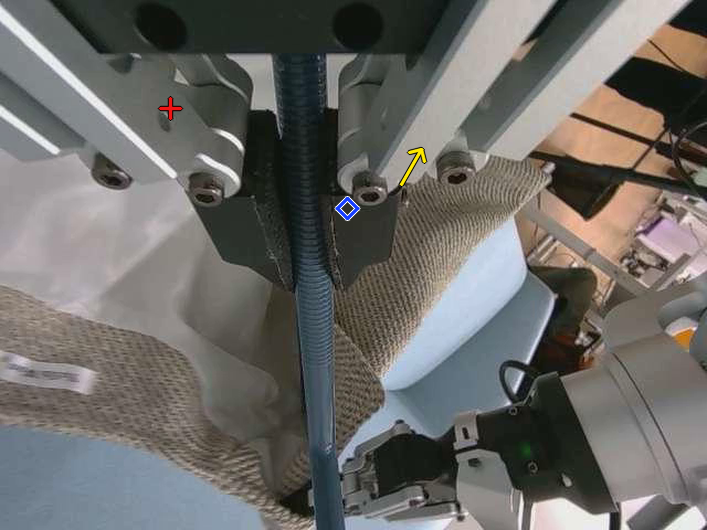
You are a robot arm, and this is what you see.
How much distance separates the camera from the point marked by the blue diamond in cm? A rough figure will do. 11
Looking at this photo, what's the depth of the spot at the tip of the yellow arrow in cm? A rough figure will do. 8
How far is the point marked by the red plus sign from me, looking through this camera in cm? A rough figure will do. 9
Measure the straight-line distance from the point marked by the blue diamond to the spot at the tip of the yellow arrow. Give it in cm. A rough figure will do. 3
